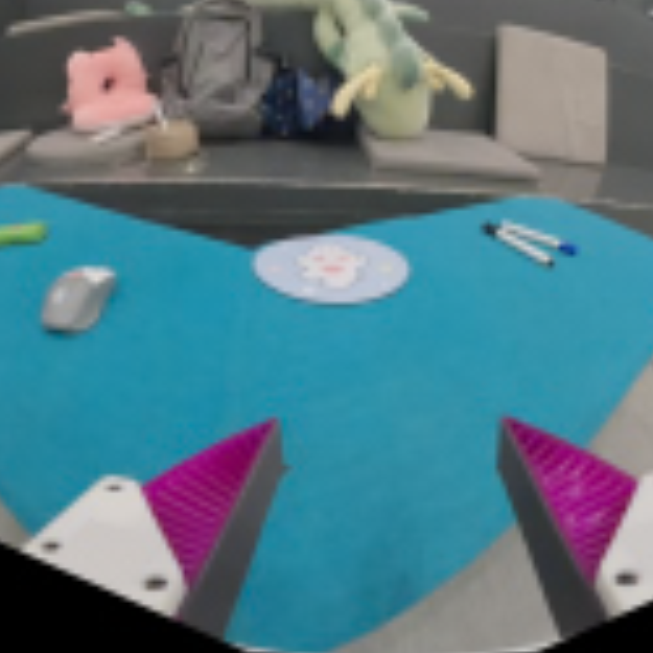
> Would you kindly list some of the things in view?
Mouse, round mat, pens, backpack, plush toys, cushions
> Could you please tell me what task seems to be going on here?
A two-fingered gripper is held open over a table, perhaps about to pick something up.
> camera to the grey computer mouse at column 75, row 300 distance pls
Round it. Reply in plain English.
The camera sees the grey computer mouse at column 75, row 300 at a depth of 43 cm.
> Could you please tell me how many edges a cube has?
A cube has twelve edges.
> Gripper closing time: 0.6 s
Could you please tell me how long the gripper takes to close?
0.6 s
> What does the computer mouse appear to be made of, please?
Probably plastic
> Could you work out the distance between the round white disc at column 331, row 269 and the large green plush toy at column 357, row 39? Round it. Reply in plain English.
The distance separating the round white disc at column 331, row 269 and the large green plush toy at column 357, row 39 is roughly 87 cm.
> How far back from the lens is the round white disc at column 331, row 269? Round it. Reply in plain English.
Along the camera's viewing axis, the round white disc at column 331, row 269 is 57 cm out.
